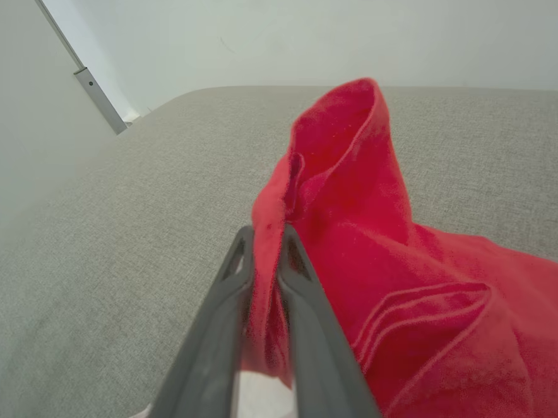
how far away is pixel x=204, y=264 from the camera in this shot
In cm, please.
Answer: Roughly 20.3 cm.
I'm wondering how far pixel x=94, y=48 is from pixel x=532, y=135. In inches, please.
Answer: Best guess: 43.1 in.
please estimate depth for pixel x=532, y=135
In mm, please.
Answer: 204 mm or so.
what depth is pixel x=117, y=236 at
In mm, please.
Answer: Close to 262 mm.
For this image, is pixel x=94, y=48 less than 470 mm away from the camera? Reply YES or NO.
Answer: NO
